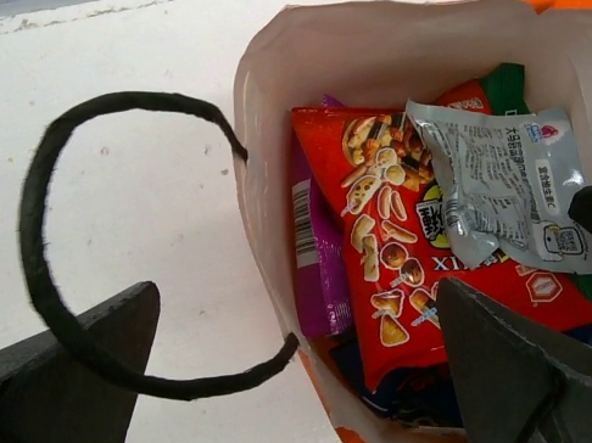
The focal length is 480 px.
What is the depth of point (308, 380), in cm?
38.7
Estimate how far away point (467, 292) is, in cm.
12.7
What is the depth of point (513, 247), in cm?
21.4
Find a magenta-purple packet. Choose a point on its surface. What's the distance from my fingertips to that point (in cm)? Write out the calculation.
Where the fingertips would meet: pixel (298, 287), depth ≈ 14.8 cm
Magenta-purple packet: pixel (320, 274), depth ≈ 22.6 cm
Ahead = object depth - fingertip depth = 22.6 - 14.8 = 7.8 cm
Right of the fingertips ≈ 0.6 cm
Down from the fingertips ≈ 0.7 cm
Straight-line distance = √(ahead² + right² + down²) = √(7.8² + 0.6² + 0.7²) = 7.9 cm
